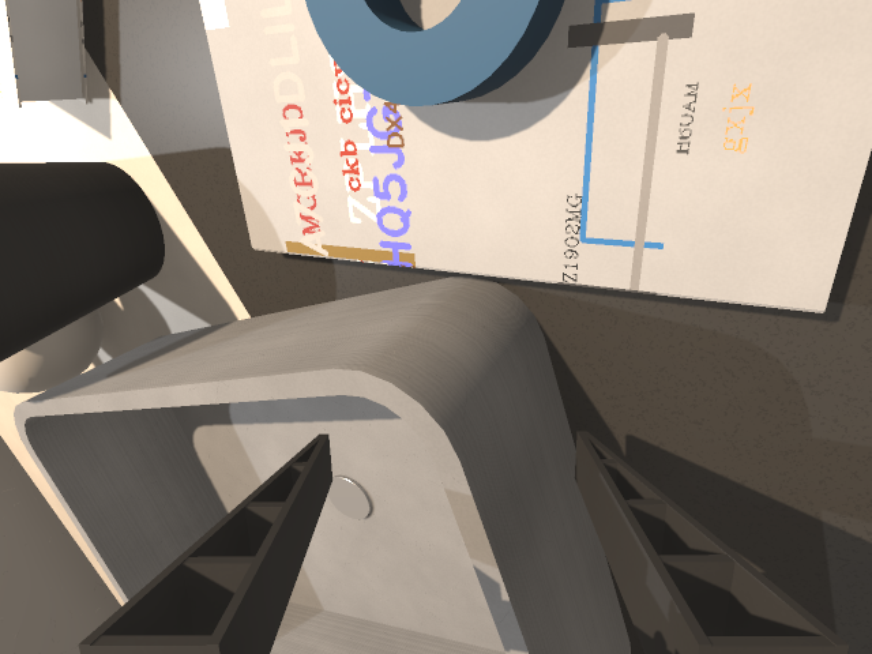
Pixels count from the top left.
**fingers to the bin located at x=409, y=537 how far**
The gap between the jaw tips and the bin is about 11.2 centimetres.

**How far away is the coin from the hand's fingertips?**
From the end effector fingertips to the coin it is 11.7 centimetres.

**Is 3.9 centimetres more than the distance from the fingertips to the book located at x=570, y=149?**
no

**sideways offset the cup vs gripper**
Lining my fingers up with the cup takes a sideways move of 15.2 centimetres to the left.

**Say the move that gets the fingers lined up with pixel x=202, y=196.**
To center pixel x=202, y=196 on the tool axis, the gripper moves 10.8 centimetres to the left and 7.5 centimetres up.

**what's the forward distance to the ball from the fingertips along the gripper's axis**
The ball lies ahead of the gripper tips, along the gripper axis, by 10.2 centimetres.

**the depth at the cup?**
The z-distance from the camera to the cup is 20.6 centimetres.

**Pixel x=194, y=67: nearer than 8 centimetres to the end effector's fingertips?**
no

